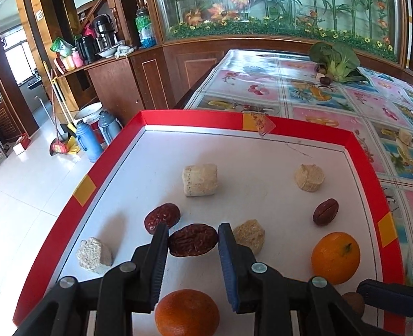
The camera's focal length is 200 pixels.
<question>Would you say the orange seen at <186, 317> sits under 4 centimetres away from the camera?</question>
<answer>Nope.</answer>
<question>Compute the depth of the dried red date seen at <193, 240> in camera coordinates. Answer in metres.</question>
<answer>The depth is 0.113 metres.</answer>
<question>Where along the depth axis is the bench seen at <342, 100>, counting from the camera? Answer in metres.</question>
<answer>0.298 metres.</answer>
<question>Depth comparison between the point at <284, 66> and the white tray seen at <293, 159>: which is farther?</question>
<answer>The point at <284, 66> sits farther back.</answer>
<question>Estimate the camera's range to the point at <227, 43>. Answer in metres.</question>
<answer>Looks like 1.077 metres.</answer>
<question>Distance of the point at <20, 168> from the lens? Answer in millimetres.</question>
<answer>I'd say 1622 millimetres.</answer>
